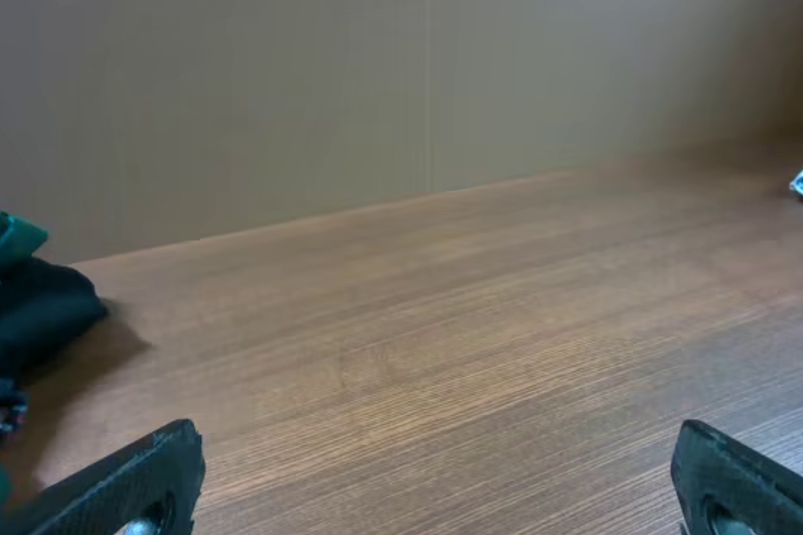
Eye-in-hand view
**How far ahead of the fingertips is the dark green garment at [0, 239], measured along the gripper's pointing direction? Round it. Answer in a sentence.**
The along-axis distance from the fingertips to the dark green garment at [0, 239] works out to 10 inches.

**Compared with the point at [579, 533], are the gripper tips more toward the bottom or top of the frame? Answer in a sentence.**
The gripper tips are nearer the top of the frame than the point at [579, 533].

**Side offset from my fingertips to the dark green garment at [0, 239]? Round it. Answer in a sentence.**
The lateral move that lines the hand up with the dark green garment at [0, 239] is 13 inches to the left.

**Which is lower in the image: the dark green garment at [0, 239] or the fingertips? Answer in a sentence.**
In the image, the fingertips appear lower than the dark green garment at [0, 239].

